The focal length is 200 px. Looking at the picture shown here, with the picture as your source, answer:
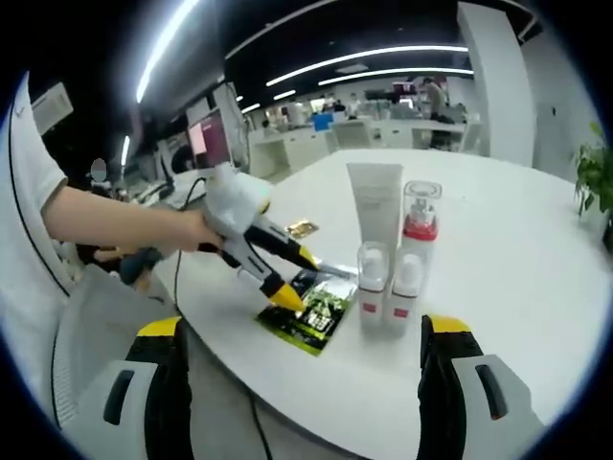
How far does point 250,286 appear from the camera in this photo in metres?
0.358

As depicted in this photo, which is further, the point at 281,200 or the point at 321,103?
the point at 321,103

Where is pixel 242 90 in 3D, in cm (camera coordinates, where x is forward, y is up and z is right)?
(417.9, 363.7, -156.8)

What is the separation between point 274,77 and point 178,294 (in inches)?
214.96

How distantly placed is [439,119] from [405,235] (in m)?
3.160

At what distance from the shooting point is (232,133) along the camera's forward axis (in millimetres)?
623

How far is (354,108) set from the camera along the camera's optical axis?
428.8 cm

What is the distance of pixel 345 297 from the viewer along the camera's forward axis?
285 mm

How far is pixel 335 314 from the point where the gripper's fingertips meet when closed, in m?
0.153

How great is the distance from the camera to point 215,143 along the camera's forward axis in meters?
0.665

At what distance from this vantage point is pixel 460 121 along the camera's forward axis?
2211 millimetres

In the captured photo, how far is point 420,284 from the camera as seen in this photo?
0.551 feet

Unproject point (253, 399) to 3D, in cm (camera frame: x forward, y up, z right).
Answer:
(18.5, -21.2, -6.3)

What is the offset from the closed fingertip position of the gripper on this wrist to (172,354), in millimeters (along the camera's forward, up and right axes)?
(-65, 2, -68)

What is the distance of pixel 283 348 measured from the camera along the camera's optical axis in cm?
23.8

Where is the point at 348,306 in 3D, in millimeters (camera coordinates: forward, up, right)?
(271, -107, 64)

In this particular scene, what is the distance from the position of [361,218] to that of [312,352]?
0.176 meters

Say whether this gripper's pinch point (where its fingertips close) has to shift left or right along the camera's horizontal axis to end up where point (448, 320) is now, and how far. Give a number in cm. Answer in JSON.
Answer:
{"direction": "right", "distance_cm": 6.2}

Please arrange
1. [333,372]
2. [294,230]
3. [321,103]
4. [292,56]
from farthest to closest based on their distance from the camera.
[321,103]
[292,56]
[294,230]
[333,372]

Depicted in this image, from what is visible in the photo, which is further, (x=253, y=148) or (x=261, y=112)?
(x=261, y=112)

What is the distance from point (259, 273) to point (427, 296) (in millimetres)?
240

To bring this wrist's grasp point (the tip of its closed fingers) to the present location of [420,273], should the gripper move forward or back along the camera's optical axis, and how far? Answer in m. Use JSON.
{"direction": "forward", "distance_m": 0.036}

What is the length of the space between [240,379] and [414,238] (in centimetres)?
26.8

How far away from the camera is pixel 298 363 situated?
0.702ft

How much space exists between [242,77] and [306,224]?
515.0 cm

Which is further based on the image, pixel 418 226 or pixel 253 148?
pixel 253 148

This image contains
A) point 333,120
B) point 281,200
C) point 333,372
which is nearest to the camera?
point 333,372
